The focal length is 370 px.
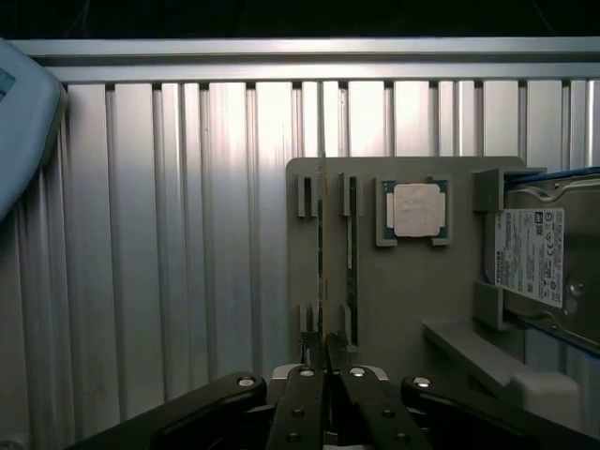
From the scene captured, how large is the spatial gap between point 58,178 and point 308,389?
1.021 ft

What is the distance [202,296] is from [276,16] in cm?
101.7

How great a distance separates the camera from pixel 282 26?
107.4 centimetres

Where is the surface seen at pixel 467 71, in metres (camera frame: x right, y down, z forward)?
(0.147, -0.138, 0.320)

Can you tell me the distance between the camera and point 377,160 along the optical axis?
12.35 inches

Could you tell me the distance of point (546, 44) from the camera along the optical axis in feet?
1.051

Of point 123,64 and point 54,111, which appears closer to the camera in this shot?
point 54,111

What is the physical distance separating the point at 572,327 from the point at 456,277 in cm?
10.6

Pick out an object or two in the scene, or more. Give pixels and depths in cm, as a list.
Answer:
- hard drive (534, 254): 24.6 cm
- silver processor chip (418, 207): 30.0 cm

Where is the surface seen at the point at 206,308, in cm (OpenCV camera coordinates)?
(-8.0, 6.9, 32.1)

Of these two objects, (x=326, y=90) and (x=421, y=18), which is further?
(x=421, y=18)

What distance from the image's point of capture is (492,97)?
321 mm

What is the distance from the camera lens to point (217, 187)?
1.044 feet

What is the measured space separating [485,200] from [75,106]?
1.151 ft

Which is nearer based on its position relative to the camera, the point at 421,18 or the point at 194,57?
the point at 194,57

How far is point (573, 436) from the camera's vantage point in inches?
2.95

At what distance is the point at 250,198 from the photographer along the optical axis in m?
0.321

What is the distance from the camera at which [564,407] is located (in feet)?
0.604
